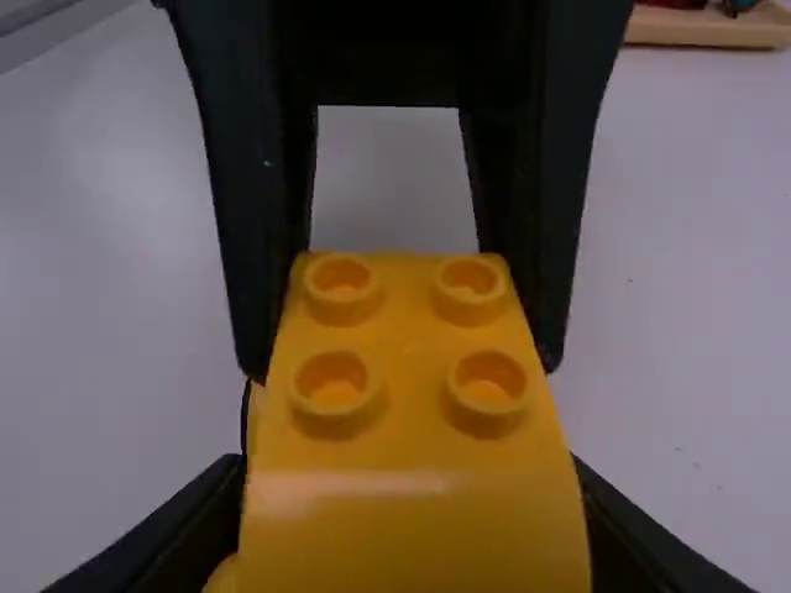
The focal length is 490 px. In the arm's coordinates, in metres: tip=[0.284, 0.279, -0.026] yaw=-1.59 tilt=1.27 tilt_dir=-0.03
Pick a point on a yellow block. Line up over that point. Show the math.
Yellow block: at (410, 468)
Going straight down, the gripper lands at: (400, 479)
Error right in the picture ~ -0.001 m
Error up in the picture ~ -0.021 m (measured parallel to the ground, though from here the point appears above the landing spot)
Picture right, in the arm's axes = (cos(yaw), sin(yaw)) = (cos(-1.59), sin(-1.59)) = (-0.019, -1.000)
Picture up, in the arm's axes = (-sin(yaw), cos(yaw)) = (1.000, -0.019)
Move = error right * picture right + error up * picture up = -0.001 * (-0.019, -1.000) + (-0.021) * (1.000, -0.019) = (-0.021, 0.001) m
Goal = tip + move = (0.284, 0.279) + (-0.021, 0.001) = (0.263, 0.280) m
Length of the move = sqrt((-0.021)**2 + 0.001**2) = 0.021 m
Lined up already (within 0.02 m)? 0.021 >= 0.02, so no
